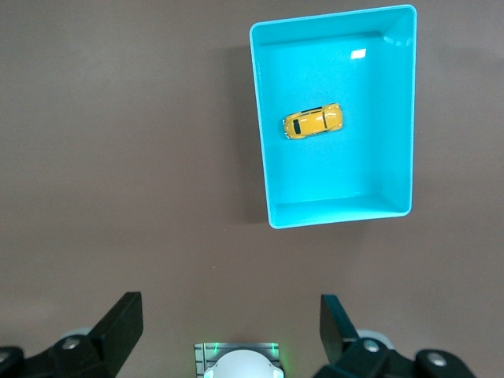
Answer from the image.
Q: How is the yellow beetle car positioned relative to the camera? Give its x, y, z in cm, where the axes are x forward, y right, z up.
A: [53.7, 8.8, 11.7]
